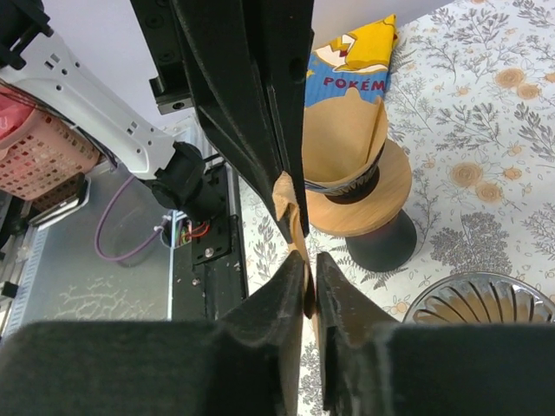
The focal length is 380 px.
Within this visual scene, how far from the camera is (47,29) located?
0.406m

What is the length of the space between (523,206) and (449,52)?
0.321 m

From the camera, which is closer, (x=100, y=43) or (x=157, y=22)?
(x=157, y=22)

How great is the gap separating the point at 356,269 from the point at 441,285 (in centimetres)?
21.6

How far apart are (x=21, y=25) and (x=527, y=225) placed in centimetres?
57.6

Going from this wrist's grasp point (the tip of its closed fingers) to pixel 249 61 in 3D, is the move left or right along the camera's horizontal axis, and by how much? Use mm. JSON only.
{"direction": "left", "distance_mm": 23}

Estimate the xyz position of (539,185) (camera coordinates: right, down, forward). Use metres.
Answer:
(0.316, -0.027, 0.422)

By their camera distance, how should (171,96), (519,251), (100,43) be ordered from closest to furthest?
(171,96) < (519,251) < (100,43)

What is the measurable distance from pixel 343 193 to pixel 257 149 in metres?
0.207

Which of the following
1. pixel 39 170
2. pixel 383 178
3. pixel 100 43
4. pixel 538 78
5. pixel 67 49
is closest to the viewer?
pixel 383 178

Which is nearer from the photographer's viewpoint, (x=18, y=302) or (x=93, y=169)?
(x=18, y=302)

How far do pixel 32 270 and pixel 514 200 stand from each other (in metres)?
0.890

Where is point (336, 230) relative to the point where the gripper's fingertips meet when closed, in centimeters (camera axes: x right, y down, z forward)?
(4.3, 0.1, 20.5)

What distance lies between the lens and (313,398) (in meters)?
0.419

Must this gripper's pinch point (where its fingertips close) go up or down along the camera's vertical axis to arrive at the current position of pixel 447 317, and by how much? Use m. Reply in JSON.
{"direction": "down", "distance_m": 0.064}

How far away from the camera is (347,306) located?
0.285 feet

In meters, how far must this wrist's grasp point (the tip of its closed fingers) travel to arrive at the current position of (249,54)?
0.080

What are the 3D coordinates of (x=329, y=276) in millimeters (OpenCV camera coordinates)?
(15, 20, 107)

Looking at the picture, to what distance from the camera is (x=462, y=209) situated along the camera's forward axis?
0.453m

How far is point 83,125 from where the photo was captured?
46.4cm

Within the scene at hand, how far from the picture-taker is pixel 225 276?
22.39 inches

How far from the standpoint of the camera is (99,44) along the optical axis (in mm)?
728

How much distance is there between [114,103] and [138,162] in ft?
0.256

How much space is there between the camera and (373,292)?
1.485 ft

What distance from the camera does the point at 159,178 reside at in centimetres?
53.1

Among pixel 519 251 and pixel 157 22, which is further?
pixel 519 251

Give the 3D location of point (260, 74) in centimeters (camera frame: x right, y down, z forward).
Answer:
(-0.6, -5.2, 14.8)
